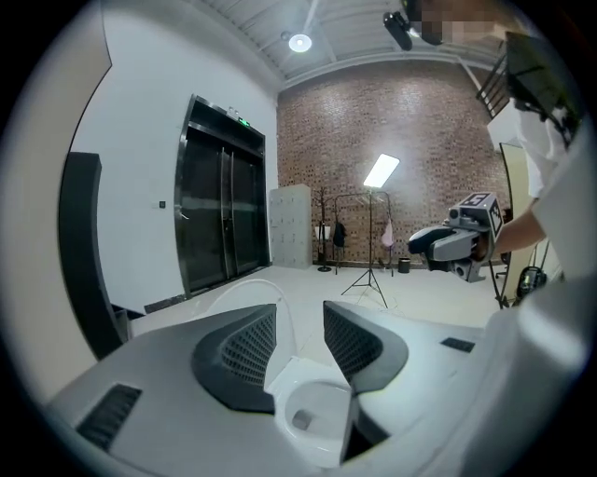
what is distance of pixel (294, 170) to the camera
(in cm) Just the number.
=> 333.7
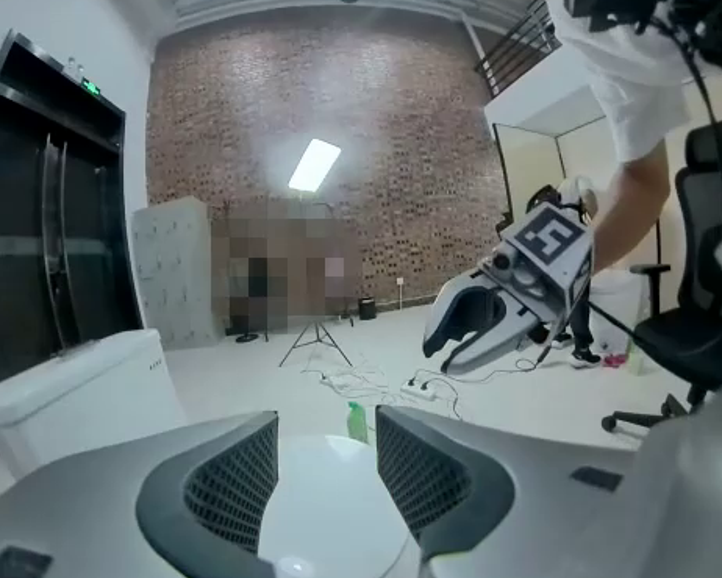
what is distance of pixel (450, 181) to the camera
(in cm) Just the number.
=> 329.5
